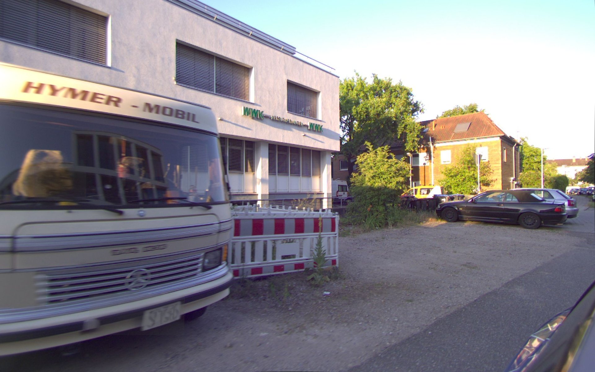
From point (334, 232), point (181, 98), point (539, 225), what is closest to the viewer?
point (181, 98)

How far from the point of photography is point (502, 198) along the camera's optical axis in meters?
11.7

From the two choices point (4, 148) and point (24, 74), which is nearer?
point (24, 74)

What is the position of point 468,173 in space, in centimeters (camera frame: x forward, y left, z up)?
(2614, -1484, 74)

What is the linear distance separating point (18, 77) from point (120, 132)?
788 mm

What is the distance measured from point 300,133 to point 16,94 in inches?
607

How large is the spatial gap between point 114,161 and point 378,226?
936 cm

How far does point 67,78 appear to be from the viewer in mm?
2535

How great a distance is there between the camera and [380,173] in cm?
1196

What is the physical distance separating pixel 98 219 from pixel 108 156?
2.10 metres

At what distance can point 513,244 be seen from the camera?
8160 mm

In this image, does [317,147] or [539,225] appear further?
[317,147]

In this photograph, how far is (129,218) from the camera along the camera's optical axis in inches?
96.7

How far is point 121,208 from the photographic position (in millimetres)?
2384

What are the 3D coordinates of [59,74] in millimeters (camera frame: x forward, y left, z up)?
(2538, 1935, 858)

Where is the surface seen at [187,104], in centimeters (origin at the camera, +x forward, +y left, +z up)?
(327, 112, 80)

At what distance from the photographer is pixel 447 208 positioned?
13.1 meters

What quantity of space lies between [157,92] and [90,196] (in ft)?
3.85

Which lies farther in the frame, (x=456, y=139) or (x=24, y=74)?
(x=456, y=139)

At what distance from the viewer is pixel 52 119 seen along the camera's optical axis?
8.36 feet

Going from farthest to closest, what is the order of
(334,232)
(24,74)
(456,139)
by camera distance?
(456,139)
(334,232)
(24,74)

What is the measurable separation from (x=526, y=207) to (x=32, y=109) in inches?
538

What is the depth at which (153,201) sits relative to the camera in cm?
263
